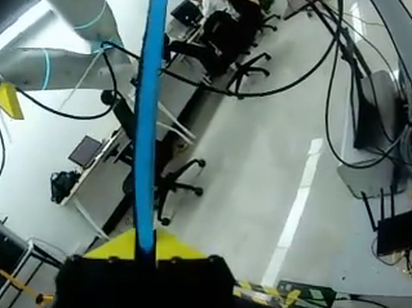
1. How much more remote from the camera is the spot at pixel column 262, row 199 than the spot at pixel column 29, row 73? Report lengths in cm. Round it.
113 cm
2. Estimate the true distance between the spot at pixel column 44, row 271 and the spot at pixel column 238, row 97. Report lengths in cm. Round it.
293 cm
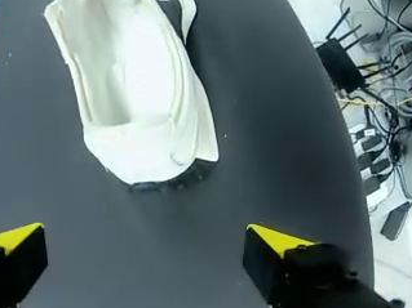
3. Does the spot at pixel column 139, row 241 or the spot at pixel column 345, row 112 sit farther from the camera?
the spot at pixel column 345, row 112
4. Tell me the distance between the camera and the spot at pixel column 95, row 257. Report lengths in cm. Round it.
24 cm
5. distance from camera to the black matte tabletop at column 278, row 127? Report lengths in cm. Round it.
24 cm
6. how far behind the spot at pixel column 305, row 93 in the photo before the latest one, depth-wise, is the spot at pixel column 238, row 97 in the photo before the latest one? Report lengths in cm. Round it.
89 cm
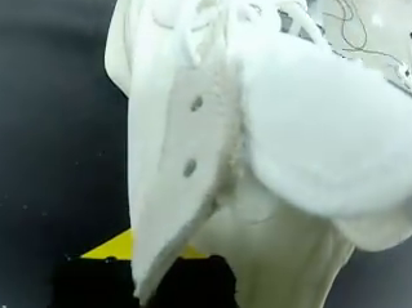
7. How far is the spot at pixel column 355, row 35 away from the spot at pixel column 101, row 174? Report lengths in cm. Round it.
164 cm
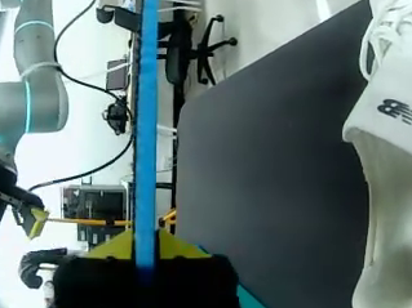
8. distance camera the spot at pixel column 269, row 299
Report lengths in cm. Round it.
38 cm
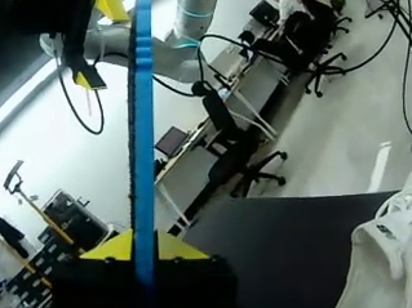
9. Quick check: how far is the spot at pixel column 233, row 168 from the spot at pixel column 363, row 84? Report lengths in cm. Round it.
146 cm
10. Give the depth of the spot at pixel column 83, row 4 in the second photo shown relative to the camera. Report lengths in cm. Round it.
16 cm
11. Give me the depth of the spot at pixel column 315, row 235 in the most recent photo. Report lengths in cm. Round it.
44 cm
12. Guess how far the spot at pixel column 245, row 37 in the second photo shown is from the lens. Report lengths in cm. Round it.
25 cm
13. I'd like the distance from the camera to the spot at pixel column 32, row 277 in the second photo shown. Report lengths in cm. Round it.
8 cm
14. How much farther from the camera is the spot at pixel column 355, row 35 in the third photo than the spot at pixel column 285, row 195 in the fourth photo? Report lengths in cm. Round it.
94 cm
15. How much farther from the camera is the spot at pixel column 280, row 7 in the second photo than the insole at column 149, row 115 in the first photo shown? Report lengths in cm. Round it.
16 cm
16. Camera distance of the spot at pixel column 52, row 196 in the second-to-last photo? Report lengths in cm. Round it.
264 cm
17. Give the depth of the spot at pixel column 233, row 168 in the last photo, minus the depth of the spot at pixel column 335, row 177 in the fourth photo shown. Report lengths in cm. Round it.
206 cm
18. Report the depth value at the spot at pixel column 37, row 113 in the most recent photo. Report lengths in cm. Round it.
275 cm
